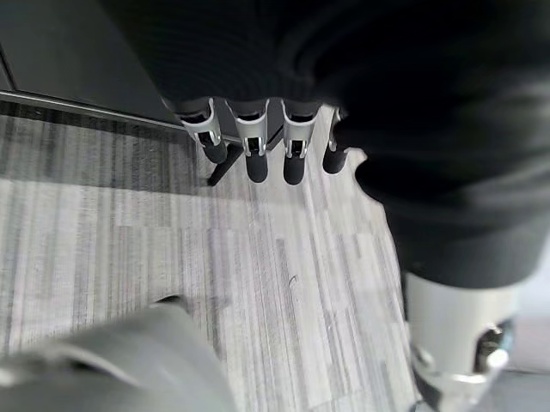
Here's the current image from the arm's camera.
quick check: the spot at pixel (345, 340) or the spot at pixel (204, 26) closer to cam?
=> spot at pixel (204, 26)
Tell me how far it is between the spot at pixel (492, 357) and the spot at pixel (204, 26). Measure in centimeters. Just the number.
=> 11.5
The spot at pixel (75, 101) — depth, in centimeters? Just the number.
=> 42.9
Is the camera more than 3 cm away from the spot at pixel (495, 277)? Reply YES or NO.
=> YES
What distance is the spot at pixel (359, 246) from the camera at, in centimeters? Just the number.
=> 100.8
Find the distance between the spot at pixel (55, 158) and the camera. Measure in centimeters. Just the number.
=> 55.9
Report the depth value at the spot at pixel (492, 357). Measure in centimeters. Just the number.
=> 7.7
